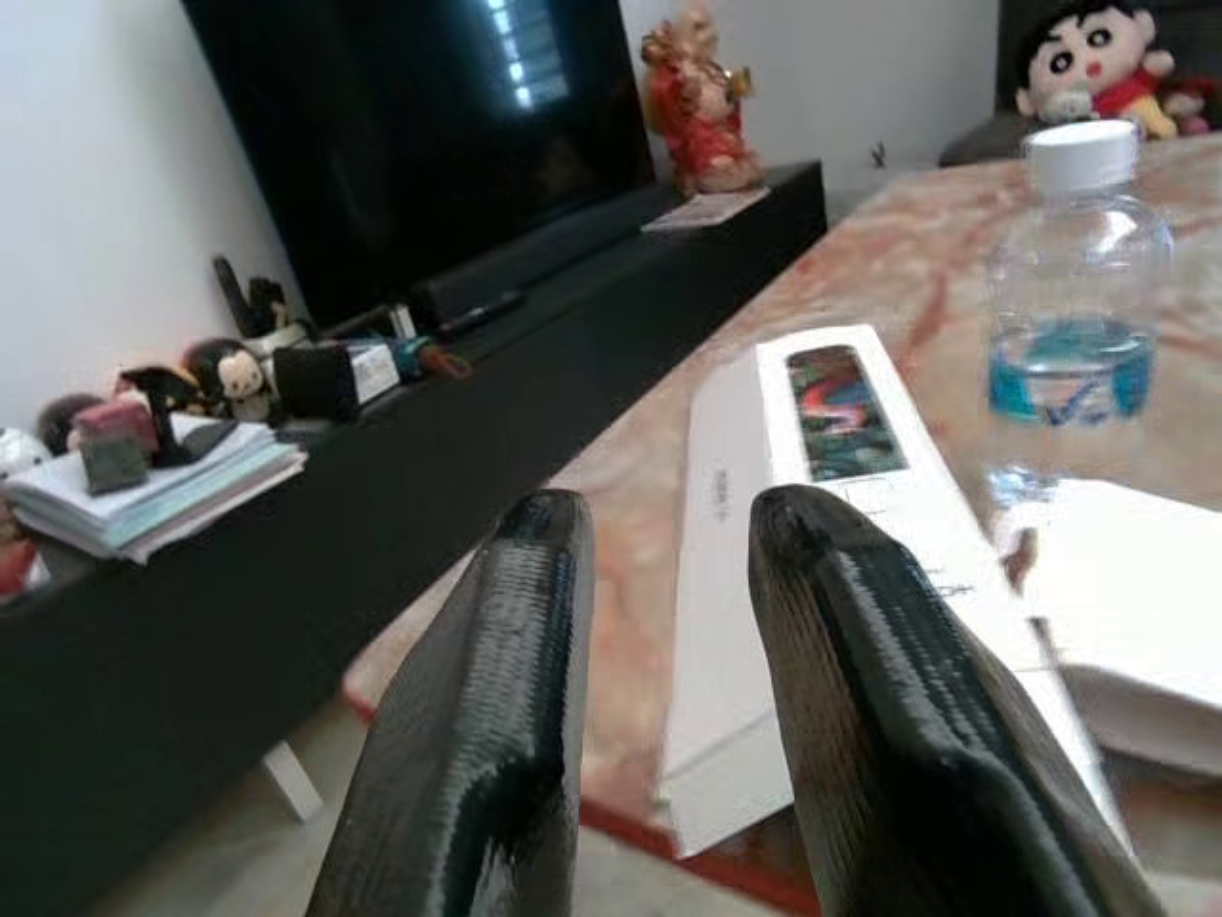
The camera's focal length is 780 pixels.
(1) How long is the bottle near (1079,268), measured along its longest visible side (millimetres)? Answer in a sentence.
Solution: It's about 117 millimetres long.
